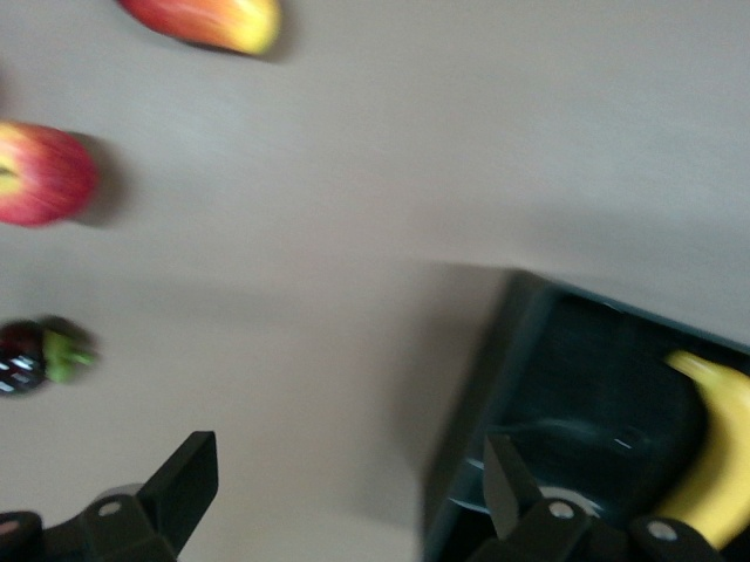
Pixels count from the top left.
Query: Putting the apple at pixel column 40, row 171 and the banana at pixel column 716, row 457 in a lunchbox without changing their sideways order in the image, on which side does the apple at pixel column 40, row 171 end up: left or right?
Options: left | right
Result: left
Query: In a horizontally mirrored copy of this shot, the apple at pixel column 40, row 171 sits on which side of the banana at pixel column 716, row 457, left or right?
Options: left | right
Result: right
